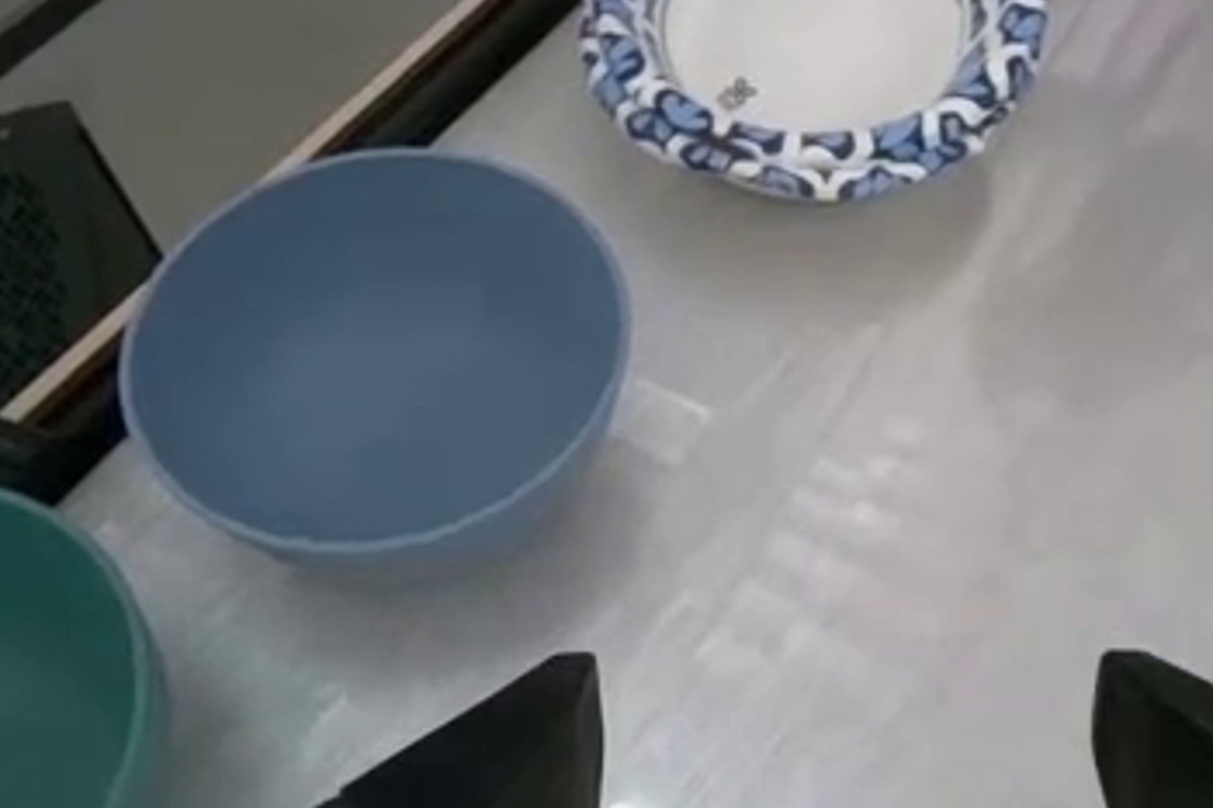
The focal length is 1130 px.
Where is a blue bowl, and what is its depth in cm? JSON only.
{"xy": [376, 345], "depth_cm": 40.6}
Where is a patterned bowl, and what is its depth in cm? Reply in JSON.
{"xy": [816, 12], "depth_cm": 50.7}
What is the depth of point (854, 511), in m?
0.404
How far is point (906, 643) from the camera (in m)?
0.378
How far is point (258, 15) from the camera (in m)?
1.680
